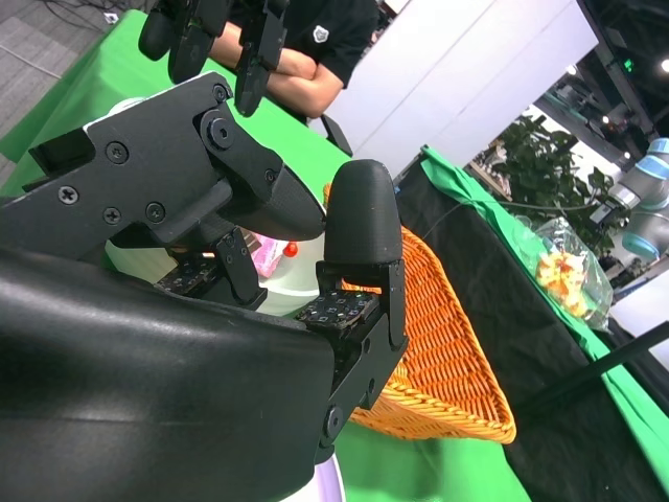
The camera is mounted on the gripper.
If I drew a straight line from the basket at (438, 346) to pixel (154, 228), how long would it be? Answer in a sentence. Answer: My estimate is 42.1 centimetres.
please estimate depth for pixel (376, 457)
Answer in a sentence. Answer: Pixel (376, 457) sits about 34.5 centimetres away.
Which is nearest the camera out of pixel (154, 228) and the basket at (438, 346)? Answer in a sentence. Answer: Pretty sure it's pixel (154, 228).
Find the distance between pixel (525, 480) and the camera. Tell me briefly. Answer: 75.3 centimetres.
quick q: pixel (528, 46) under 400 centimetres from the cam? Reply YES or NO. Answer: YES
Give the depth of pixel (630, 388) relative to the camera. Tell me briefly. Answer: Somewhere near 77.6 centimetres.
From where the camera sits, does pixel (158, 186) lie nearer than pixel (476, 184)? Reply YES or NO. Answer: YES
